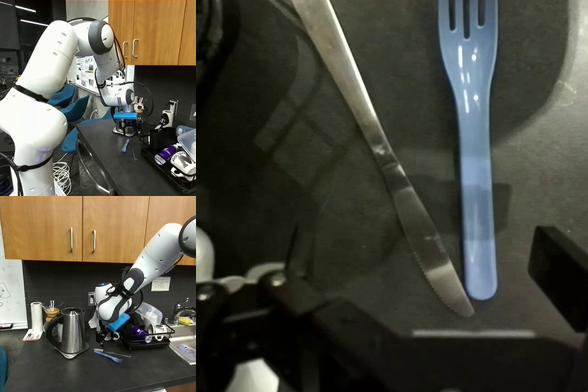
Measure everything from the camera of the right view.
> Tell me if the blue fork at pixel (476,164) is nearer to the camera than 10 centimetres. Write 1 for yes and 0 for no.
0
> Report the depth value at the surface at (415,37). A rough figure will do. Spell it out.
Twenty-one centimetres
> In this picture, how far from the camera is the surface at (262,106)? A rough figure will do. Spell it out.
Twenty-two centimetres
